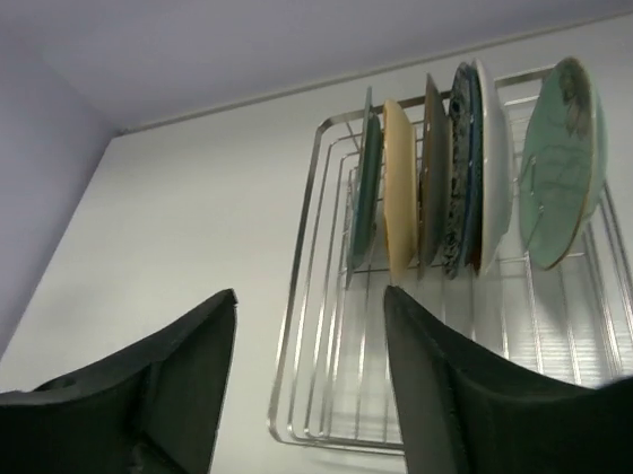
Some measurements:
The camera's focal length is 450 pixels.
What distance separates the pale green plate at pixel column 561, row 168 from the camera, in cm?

About 39 cm from the camera.

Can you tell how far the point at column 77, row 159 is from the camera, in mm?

It's roughly 971 mm from the lens.

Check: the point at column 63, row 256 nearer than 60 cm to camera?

nope

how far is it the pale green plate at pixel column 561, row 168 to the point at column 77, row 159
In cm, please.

roughly 94 cm

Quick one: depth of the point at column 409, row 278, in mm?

Close to 518 mm.

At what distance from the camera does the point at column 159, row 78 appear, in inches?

About 36 in.

